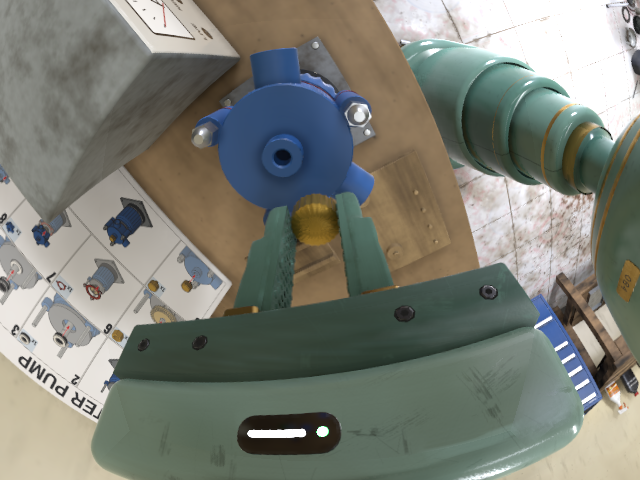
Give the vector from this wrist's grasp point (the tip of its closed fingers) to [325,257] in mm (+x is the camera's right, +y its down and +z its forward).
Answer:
(10, 38, 249)

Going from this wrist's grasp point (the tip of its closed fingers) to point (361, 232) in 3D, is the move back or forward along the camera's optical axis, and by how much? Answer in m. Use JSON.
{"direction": "back", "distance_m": 0.042}

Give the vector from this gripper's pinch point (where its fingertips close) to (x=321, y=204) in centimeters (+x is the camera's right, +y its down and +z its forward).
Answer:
(0.3, -0.4, -1.4)

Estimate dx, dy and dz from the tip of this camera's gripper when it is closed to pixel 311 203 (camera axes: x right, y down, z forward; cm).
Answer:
(-0.2, -0.5, -1.4)

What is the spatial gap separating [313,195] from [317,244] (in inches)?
1.02

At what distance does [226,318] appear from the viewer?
0.070 m

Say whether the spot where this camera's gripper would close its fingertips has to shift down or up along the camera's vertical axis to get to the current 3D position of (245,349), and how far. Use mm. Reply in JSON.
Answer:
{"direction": "down", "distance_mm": 38}

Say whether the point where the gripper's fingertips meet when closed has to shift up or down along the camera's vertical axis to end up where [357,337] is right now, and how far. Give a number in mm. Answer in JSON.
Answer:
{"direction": "down", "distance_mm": 34}

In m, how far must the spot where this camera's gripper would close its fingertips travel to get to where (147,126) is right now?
0.190

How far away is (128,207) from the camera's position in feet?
1.045

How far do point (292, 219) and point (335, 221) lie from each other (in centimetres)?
2.2

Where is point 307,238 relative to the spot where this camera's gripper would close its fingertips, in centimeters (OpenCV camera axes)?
(-0.4, 1.2, -0.5)

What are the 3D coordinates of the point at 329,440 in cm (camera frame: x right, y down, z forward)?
(0.2, 3.3, 3.8)

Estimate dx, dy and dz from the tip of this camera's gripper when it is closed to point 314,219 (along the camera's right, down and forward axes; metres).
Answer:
(0.000, 0.003, -0.011)

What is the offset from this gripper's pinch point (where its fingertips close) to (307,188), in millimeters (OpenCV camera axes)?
(-6, -20, 29)

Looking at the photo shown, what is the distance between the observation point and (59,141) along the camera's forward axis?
117 millimetres

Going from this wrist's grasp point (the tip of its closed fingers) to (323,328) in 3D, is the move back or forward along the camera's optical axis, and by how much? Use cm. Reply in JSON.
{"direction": "back", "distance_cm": 9.2}

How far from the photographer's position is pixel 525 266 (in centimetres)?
151.3

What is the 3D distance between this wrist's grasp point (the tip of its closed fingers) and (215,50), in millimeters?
172

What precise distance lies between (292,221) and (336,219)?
2.2 cm
